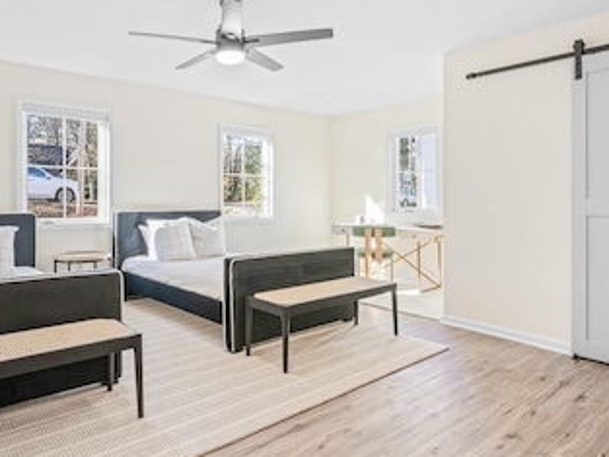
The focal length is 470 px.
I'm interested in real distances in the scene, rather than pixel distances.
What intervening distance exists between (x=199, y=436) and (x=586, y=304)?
2932 millimetres

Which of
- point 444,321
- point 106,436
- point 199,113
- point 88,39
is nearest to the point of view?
point 106,436

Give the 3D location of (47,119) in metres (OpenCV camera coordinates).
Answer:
(-2.70, -1.14, 4.43)

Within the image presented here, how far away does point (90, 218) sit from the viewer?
4836mm

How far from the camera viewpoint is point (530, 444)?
250cm

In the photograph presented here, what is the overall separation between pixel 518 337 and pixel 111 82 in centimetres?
459

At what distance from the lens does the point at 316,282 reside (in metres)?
3.97

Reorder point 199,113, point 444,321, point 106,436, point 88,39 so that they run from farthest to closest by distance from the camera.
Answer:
point 199,113 → point 444,321 → point 88,39 → point 106,436

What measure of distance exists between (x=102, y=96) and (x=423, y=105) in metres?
4.12

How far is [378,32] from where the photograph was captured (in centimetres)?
378

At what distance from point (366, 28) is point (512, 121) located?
1.40 metres

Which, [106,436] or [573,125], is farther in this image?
[573,125]

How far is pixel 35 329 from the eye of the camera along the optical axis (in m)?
2.32

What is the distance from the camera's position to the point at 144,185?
17.3ft

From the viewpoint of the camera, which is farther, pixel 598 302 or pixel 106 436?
pixel 598 302

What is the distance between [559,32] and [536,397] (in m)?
2.63

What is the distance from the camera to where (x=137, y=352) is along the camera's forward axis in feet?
7.52

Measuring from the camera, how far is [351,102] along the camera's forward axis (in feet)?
21.2

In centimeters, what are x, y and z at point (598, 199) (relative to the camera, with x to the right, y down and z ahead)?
(197, -23, 368)

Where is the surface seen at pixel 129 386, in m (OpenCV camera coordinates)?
(-1.07, 0.94, 2.73)

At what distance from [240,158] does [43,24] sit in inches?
138

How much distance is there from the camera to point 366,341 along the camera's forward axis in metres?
3.86

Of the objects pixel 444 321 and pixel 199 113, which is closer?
pixel 444 321
